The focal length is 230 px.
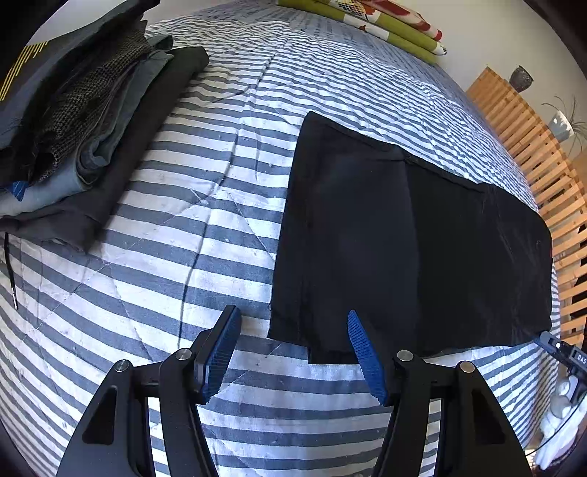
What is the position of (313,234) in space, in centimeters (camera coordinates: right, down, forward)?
(1.2, -1.1, 15.3)

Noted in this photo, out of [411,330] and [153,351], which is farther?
[411,330]

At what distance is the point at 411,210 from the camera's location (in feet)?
0.61

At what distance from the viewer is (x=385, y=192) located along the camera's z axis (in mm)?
184

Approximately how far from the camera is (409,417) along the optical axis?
45mm

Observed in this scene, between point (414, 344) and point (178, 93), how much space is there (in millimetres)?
311

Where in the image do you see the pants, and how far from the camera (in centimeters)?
(403, 239), 17.1 centimeters

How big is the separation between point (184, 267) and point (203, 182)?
6.3 cm

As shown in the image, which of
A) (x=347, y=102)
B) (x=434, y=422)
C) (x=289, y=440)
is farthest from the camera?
(x=347, y=102)

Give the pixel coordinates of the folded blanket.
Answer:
[385,22]

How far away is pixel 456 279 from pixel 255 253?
0.18 meters

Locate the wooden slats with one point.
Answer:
[531,154]

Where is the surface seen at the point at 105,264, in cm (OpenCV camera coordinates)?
(-12.4, 0.9, 11.0)

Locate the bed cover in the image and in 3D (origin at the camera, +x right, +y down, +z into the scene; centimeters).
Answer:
[204, 235], at (-5.7, -0.9, 13.6)

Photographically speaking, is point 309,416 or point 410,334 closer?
point 309,416

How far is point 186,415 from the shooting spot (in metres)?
0.04

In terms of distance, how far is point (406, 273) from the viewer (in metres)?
0.16

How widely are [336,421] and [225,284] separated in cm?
11.3

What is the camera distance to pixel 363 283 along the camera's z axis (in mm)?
150

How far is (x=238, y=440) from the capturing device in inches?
3.80

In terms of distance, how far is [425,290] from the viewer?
161 mm
